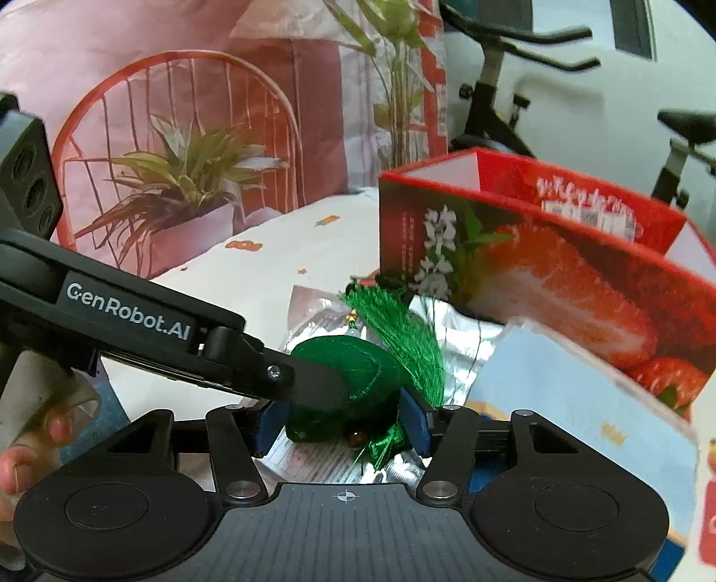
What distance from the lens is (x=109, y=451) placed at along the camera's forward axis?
64mm

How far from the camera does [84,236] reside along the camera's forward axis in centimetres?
31.3

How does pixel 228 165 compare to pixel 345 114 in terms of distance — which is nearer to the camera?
pixel 228 165

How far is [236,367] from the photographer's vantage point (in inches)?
3.75

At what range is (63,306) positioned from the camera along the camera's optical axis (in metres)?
0.066

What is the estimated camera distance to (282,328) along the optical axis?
309 millimetres

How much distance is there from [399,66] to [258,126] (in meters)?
0.385

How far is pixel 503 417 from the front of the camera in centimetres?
12.6

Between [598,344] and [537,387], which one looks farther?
[598,344]

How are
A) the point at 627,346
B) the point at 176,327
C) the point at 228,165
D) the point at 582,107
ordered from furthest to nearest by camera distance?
the point at 582,107 → the point at 228,165 → the point at 627,346 → the point at 176,327

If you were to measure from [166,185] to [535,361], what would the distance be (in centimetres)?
45.0

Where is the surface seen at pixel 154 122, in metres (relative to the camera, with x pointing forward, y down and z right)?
(0.325, -0.241, -0.242)

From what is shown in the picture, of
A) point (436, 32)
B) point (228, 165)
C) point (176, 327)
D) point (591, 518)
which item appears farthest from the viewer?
point (436, 32)

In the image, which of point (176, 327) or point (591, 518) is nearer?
point (591, 518)

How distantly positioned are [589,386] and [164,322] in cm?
19.8

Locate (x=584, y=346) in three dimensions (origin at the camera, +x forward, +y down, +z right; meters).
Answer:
(0.188, 0.024, 0.169)

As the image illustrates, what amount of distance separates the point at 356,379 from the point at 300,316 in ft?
0.328

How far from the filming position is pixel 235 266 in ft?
1.367

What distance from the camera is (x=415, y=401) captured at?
12.4 centimetres

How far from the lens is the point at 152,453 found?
67 millimetres

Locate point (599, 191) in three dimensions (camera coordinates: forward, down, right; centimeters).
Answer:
(28.3, -13.9, 29.7)

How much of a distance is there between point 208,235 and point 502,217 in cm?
40.9

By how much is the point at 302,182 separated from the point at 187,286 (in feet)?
0.946
